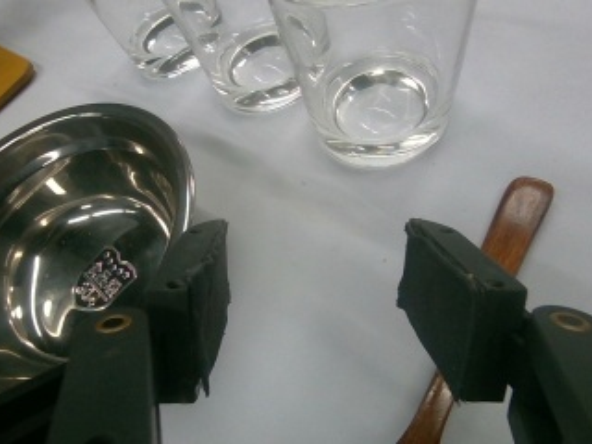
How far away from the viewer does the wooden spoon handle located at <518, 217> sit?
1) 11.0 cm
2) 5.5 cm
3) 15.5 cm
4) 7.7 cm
3

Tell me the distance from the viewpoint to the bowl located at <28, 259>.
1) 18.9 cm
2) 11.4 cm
1

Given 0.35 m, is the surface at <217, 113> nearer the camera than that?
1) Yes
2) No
1

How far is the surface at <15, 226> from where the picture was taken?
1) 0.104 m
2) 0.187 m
2

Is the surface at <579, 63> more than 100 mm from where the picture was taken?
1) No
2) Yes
2

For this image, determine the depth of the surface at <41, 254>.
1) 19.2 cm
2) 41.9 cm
1

